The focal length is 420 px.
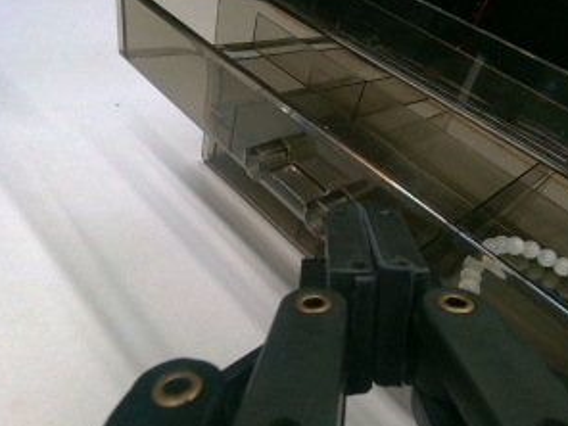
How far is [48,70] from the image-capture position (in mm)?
297

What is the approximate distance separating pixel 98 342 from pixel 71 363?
0.011 metres

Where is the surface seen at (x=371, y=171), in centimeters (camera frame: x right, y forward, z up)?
(2.5, 11.5, 1.2)

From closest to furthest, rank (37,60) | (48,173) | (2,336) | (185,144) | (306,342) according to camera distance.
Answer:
1. (306,342)
2. (2,336)
3. (48,173)
4. (185,144)
5. (37,60)

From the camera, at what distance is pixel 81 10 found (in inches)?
15.04

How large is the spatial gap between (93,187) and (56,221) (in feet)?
0.093

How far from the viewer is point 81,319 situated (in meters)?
0.168

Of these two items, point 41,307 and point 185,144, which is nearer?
point 41,307

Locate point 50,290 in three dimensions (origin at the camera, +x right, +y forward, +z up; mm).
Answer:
(-92, 175, -31)

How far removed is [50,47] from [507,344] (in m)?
0.360

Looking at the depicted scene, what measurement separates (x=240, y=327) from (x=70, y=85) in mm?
212

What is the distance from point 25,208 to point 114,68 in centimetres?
15.5

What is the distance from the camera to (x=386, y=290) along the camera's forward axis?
7.5 cm

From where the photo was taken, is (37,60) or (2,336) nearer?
(2,336)

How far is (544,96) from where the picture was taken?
0.703 feet

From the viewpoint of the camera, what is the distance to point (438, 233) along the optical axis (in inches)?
3.91

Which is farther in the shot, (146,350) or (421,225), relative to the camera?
(146,350)

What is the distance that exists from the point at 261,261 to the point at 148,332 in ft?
0.200

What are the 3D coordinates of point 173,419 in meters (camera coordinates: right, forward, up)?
(-0.013, 0.053, -0.025)

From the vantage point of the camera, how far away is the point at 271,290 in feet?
0.642

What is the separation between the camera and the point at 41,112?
260 millimetres

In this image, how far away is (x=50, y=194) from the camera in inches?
8.39

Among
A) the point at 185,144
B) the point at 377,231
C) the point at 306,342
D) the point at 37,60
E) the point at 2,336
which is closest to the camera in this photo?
the point at 306,342
